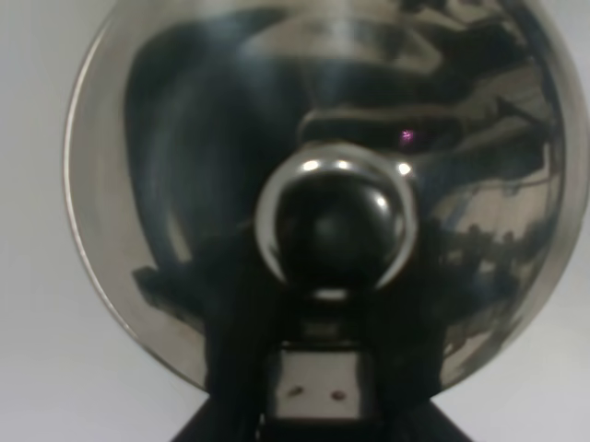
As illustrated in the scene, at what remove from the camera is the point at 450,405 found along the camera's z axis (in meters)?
0.284

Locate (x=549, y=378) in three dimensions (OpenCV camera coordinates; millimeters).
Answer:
(109, 68, 242)

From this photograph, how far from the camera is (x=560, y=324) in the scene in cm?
22.8

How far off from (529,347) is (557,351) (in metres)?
0.011

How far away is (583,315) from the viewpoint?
0.220 metres

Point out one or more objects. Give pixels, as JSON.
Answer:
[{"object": "stainless steel teapot", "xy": [185, 184]}, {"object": "round knob", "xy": [336, 226]}]

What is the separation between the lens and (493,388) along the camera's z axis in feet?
0.862

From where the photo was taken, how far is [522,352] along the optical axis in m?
0.244

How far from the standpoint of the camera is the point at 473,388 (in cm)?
27.0

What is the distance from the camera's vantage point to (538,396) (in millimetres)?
250

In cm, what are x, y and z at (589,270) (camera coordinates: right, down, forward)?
(11.0, 1.9, 21.0)

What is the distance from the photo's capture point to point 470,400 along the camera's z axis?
0.274 meters
